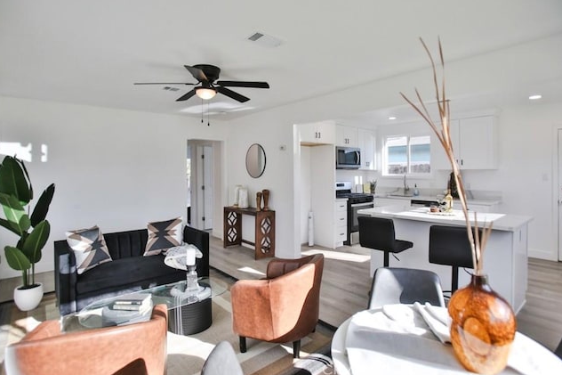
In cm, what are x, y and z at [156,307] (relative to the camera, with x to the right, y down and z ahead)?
(-74, 71, 183)

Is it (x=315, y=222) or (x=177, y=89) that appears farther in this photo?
(x=315, y=222)

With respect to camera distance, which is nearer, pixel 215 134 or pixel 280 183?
pixel 280 183

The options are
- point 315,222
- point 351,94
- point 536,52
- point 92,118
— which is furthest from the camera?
point 315,222

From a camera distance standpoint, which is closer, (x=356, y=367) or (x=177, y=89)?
(x=356, y=367)

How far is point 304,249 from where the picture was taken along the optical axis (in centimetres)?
569

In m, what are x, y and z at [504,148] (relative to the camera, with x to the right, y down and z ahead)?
(3.79, -0.66, 5.26)

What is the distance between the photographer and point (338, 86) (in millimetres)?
3877

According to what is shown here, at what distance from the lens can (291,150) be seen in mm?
4908

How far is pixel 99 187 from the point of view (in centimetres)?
492

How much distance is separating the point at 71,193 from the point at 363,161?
532cm

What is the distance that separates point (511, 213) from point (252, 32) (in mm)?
5242

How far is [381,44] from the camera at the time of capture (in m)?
2.64

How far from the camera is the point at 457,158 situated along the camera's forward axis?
18.1ft

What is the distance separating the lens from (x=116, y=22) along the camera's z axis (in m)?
2.21

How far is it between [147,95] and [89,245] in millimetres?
2120

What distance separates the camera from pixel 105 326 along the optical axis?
2247mm

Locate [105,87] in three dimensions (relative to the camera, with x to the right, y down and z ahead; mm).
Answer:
(-2189, -1242, 3856)

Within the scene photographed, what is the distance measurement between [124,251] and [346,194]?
163 inches

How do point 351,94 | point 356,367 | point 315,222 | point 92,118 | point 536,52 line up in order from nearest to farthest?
point 356,367
point 536,52
point 351,94
point 92,118
point 315,222

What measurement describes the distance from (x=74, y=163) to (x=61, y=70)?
1.91 meters

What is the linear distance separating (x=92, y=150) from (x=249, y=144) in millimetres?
2575

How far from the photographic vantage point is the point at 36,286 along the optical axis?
3.33m
